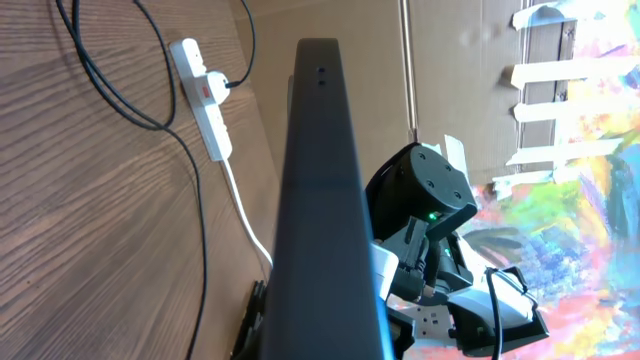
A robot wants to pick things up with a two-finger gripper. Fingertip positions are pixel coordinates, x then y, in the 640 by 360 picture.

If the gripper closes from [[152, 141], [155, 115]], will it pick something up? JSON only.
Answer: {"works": true}

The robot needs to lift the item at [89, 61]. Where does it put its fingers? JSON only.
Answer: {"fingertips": [[136, 143], [140, 105]]}

